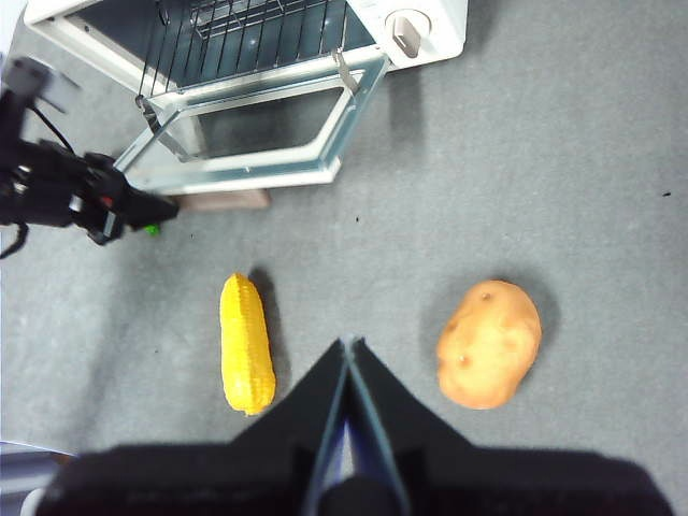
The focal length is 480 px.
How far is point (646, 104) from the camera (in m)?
0.369
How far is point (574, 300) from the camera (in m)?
0.360
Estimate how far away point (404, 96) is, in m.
0.473
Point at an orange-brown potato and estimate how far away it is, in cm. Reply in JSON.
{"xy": [488, 343], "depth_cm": 32.7}
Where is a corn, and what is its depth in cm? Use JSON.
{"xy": [249, 381], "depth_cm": 43.0}
